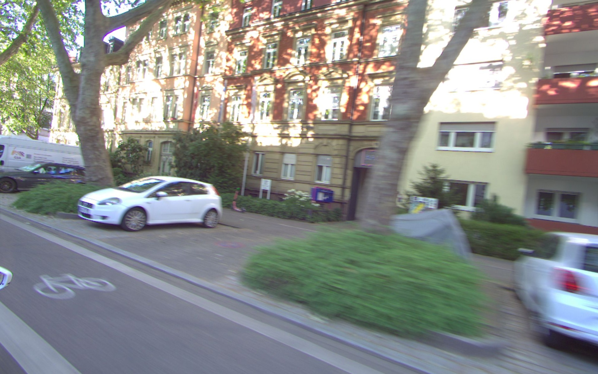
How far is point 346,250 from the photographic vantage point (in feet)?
15.9

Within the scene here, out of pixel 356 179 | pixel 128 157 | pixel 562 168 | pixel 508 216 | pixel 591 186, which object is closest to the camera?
pixel 508 216

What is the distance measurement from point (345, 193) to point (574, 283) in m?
14.1

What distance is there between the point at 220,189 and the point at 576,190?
1769cm

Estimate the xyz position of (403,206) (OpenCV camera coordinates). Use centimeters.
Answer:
(446, 45, 1326)

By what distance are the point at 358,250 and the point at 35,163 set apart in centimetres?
1756

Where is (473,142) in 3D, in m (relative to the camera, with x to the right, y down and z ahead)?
(8.33, -2.46, 14.78)

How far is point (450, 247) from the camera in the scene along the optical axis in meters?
6.91

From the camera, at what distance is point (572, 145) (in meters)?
11.9

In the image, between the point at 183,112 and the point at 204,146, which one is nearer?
the point at 204,146

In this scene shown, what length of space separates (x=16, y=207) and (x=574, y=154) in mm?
19754

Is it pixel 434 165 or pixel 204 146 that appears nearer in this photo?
pixel 434 165

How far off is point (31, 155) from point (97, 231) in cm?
1190

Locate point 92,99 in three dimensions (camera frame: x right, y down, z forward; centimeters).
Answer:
(-677, -300, 1001)

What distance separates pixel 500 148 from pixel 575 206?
6815 millimetres

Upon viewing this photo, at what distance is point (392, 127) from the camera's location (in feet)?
17.6

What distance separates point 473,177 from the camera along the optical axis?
47.0 ft

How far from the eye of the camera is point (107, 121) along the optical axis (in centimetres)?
3160

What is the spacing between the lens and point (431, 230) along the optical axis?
7.21m

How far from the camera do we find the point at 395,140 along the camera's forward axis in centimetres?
536

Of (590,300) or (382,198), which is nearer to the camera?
(590,300)

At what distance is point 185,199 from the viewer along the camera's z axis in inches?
362

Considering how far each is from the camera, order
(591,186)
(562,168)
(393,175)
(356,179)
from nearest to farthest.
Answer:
(393,175), (562,168), (591,186), (356,179)
